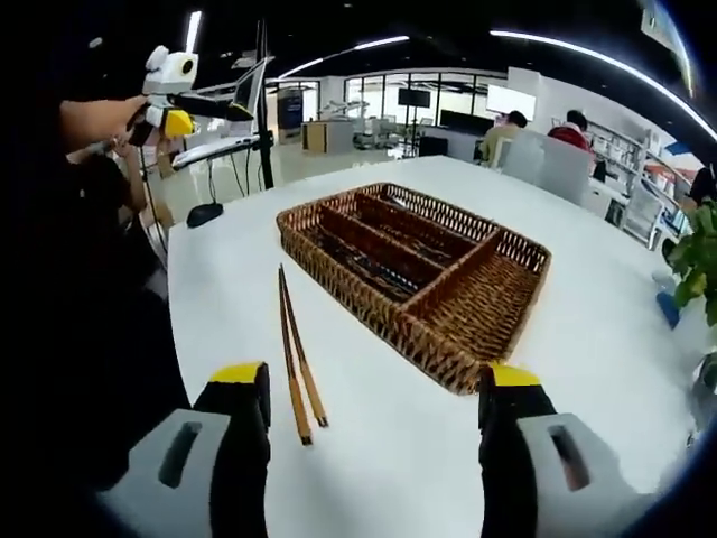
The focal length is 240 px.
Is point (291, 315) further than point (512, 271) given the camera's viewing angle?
No

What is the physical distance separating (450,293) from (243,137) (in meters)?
0.69

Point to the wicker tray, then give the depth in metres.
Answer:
(510, 253), 0.332 metres

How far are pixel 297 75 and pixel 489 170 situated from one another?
21.427 ft

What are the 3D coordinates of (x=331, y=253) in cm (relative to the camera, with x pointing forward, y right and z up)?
(34.0, -5.7, 1.0)

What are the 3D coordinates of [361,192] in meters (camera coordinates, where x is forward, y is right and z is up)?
(0.429, -0.017, 0.129)

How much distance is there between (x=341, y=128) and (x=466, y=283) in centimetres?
516.1

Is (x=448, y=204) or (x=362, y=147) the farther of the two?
(x=362, y=147)

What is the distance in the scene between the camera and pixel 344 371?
19.8 centimetres

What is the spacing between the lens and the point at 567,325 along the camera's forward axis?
0.741 feet

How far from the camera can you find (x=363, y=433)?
150mm

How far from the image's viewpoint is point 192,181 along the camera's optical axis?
3.41 m

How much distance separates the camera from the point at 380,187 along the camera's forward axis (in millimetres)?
469

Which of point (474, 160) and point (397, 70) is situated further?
point (397, 70)

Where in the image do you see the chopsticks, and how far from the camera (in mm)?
(308,382), 184 mm

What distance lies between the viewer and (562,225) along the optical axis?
0.48m

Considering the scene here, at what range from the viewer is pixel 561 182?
2.634ft

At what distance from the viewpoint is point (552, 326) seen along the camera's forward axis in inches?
8.96

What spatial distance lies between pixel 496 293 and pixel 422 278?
104mm

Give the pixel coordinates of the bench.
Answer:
(224, 280)
